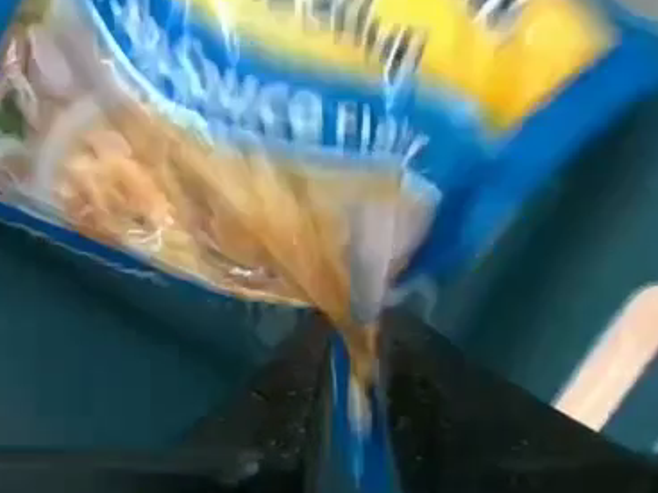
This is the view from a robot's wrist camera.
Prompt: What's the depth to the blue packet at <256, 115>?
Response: About 127 mm from the camera.

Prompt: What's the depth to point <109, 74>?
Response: About 134 mm from the camera.

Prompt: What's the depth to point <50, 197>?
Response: About 147 mm from the camera.

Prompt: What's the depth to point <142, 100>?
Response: About 133 mm from the camera.

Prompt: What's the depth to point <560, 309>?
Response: About 167 mm from the camera.

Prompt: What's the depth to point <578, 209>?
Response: About 172 mm from the camera.

